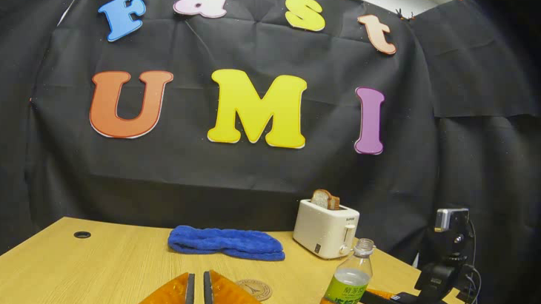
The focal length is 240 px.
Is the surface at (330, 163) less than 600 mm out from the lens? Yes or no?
No

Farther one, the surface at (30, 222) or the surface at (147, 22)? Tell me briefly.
the surface at (147, 22)

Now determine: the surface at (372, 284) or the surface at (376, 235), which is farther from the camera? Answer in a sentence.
The surface at (376, 235) sits farther back.

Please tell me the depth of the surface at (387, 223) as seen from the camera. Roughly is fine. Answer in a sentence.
It's about 915 mm away.

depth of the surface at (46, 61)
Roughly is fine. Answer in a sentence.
The surface at (46, 61) sits about 582 mm away.

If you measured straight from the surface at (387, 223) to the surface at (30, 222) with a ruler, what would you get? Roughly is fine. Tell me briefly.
1473 mm or so.

